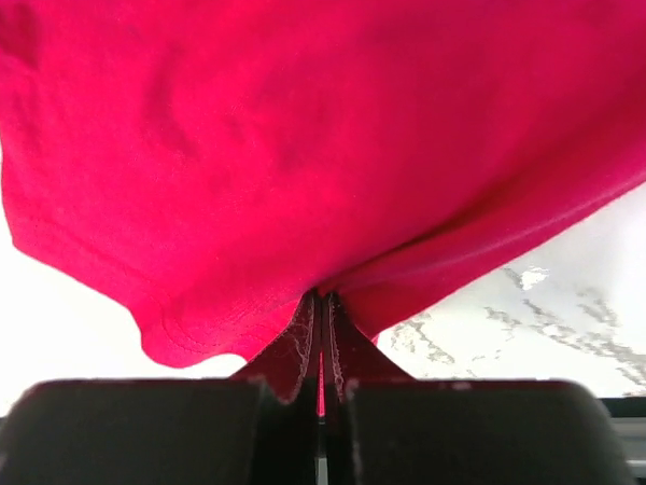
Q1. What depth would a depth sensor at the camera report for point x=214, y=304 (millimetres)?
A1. 159 millimetres

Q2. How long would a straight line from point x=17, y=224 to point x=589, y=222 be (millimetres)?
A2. 196 millimetres

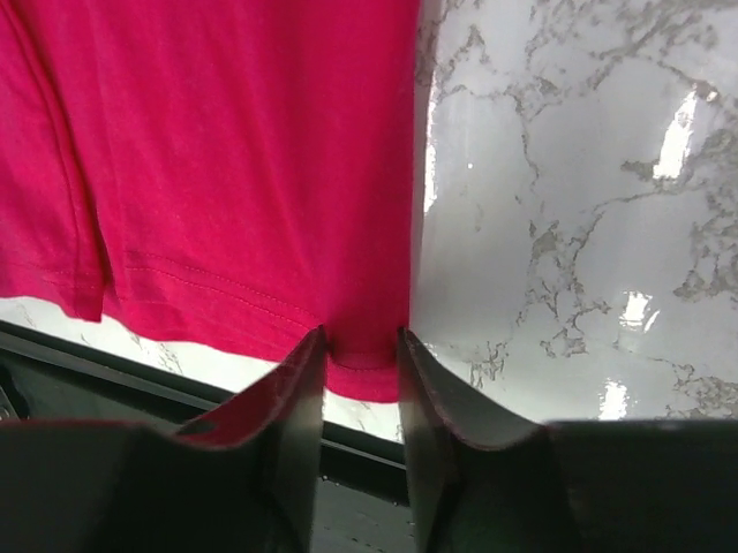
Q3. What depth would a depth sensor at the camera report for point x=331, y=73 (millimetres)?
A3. 118 millimetres

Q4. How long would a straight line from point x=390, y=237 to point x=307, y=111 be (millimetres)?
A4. 43 millimetres

